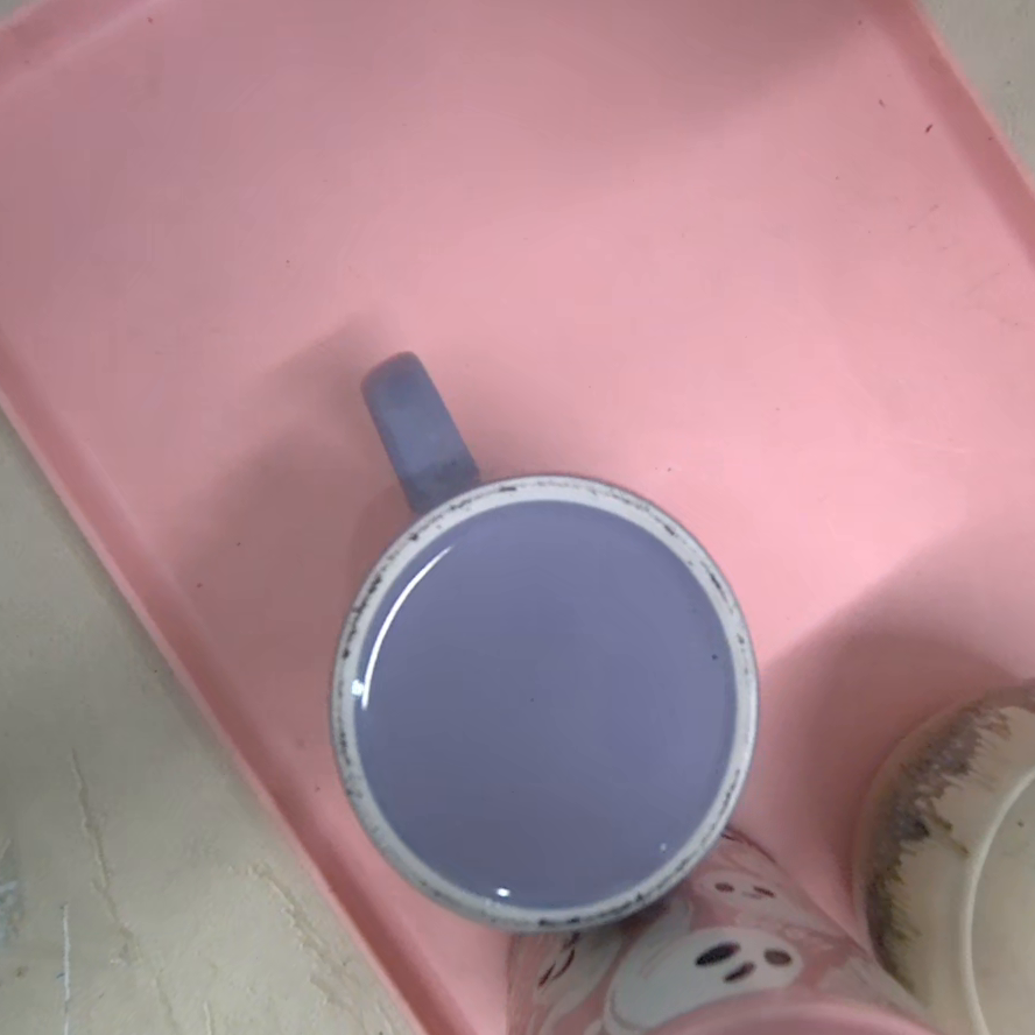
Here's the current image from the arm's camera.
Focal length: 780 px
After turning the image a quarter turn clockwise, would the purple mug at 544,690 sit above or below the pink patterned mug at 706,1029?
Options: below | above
above
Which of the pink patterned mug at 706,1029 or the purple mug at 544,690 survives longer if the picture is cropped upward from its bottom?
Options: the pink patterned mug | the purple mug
the purple mug
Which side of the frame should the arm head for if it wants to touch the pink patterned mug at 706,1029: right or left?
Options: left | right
right
